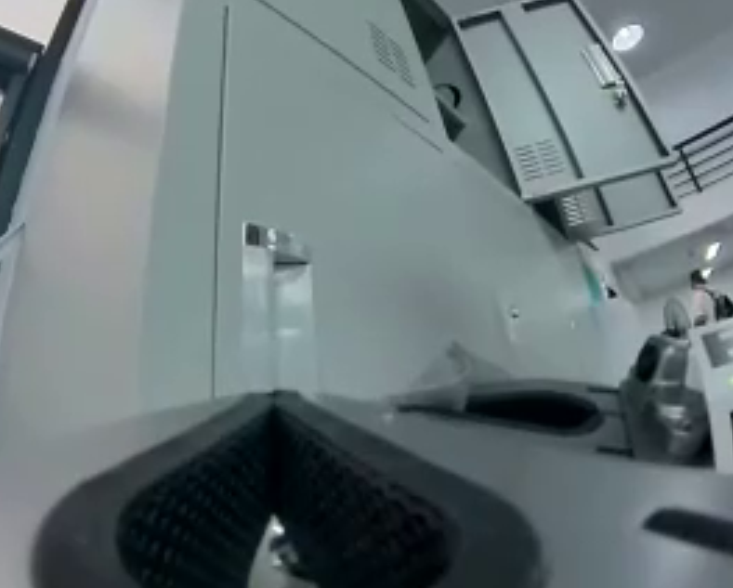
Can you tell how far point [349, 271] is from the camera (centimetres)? around 23.2 cm
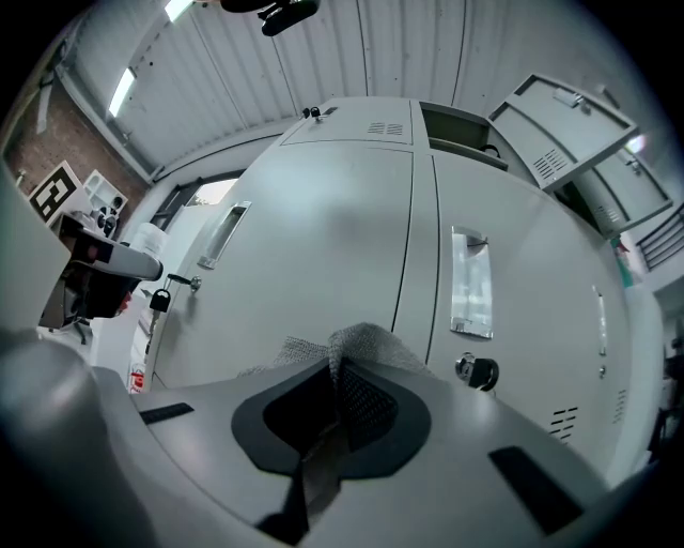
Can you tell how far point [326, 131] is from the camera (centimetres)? around 26.7 cm
